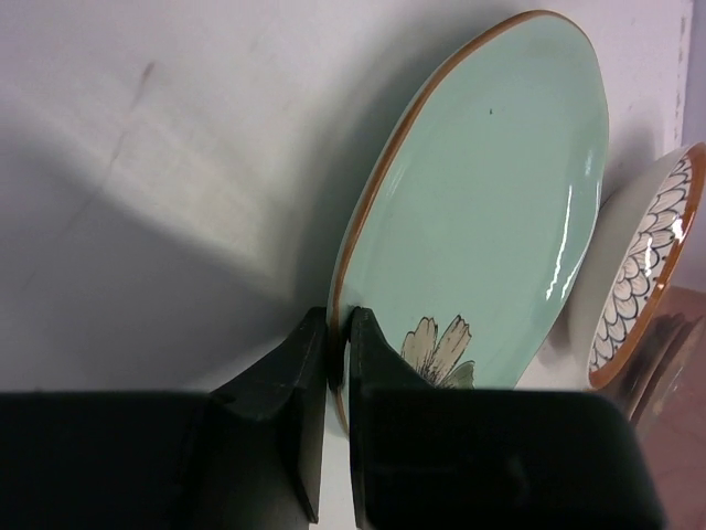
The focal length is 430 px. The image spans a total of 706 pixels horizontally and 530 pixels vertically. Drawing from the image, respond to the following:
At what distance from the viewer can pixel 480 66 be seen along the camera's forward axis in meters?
0.141

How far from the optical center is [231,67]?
10.2 centimetres

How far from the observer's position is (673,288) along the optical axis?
571mm

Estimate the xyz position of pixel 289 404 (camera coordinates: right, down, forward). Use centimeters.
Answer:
(-1.1, 2.2, 7.0)

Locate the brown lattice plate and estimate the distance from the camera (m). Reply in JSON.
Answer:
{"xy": [650, 265], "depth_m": 0.387}

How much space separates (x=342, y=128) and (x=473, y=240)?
0.282ft

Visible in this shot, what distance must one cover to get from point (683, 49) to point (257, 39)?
35.4 cm

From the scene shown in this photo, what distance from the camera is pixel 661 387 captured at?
0.452m

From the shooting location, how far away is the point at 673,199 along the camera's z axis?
346 millimetres

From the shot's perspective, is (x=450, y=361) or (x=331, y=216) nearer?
(x=331, y=216)

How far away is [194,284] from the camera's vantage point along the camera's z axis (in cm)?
11.4

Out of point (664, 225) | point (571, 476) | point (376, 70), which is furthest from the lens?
point (664, 225)

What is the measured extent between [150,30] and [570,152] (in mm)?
198

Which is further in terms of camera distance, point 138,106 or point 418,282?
point 418,282

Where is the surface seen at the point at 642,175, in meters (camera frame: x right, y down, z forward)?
(0.194, -0.065, 0.288)

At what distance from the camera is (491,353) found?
9.50 inches

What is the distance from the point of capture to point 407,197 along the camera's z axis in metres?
0.147

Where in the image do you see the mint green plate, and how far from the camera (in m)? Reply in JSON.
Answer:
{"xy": [485, 198], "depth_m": 0.183}

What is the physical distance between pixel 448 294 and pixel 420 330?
0.021 metres
